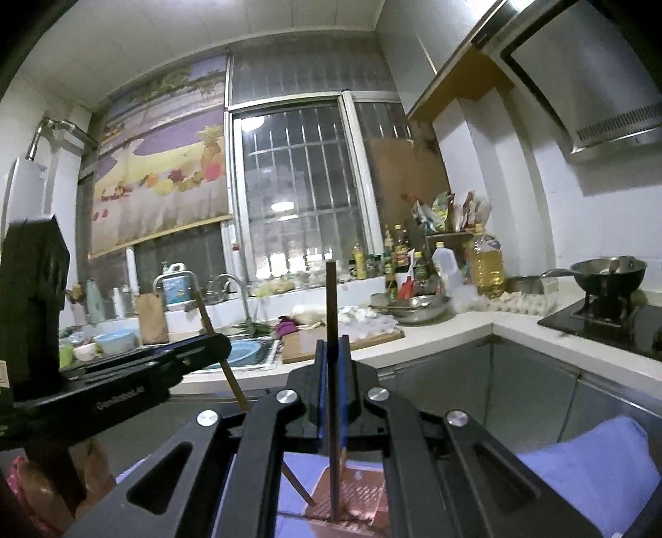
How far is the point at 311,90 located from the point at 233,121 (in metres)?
0.531

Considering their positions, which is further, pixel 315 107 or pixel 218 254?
pixel 315 107

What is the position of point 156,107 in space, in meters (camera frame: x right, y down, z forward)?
(-1.165, -1.163, 1.067)

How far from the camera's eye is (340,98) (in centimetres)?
126.0

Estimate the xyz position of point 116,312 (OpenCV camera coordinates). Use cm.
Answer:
(-131.1, 17.6, 111.7)

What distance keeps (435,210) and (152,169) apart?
1.569 metres

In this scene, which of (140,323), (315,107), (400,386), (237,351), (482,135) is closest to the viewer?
(400,386)

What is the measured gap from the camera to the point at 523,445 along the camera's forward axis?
530 mm

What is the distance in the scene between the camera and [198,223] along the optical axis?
3.839 ft

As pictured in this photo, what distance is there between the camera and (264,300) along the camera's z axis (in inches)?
45.62

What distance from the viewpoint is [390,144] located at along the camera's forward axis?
128.4cm

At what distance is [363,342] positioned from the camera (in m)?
0.760

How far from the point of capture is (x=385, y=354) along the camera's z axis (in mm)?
686

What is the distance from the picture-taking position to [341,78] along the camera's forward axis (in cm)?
128.1

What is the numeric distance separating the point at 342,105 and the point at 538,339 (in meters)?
1.516

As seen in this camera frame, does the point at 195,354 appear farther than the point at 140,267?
No

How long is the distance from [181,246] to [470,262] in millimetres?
1417

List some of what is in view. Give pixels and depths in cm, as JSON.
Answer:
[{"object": "pink basket", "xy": [355, 496], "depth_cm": 27.0}, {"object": "darker chopstick", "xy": [331, 297], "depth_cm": 11.5}]
